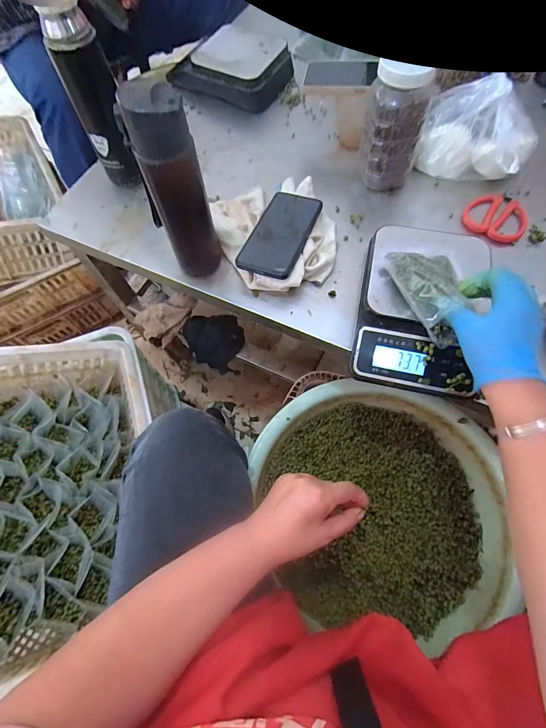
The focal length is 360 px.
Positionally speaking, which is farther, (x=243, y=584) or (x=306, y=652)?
(x=306, y=652)

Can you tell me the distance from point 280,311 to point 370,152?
0.927 feet

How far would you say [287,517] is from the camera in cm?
35.0

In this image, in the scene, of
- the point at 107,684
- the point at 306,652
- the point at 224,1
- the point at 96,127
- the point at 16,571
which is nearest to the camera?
the point at 107,684

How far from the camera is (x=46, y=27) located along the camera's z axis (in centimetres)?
42.8

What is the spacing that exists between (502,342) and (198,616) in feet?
1.217

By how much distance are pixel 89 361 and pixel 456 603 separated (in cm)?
69.2

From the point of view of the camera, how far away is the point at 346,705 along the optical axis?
0.313 m

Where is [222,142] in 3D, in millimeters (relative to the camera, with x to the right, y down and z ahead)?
(-93, -405, 654)

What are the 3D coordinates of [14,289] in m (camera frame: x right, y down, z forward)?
(-0.579, -0.168, 0.800)

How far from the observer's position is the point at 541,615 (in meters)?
0.264

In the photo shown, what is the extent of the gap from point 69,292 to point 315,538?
843mm

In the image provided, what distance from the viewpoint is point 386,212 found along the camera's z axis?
560 mm

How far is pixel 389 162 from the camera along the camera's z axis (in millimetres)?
534

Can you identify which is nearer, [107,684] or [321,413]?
[107,684]

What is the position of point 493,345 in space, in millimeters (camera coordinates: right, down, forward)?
(212, -18, 343)

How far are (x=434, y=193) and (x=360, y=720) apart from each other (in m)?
0.658

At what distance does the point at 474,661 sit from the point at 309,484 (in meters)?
0.276

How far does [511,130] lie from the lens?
524 millimetres

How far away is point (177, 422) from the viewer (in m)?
0.399

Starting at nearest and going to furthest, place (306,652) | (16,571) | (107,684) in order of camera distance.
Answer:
(107,684)
(306,652)
(16,571)

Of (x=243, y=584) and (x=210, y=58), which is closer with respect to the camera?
(x=243, y=584)

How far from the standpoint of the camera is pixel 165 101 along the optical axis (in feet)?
1.121
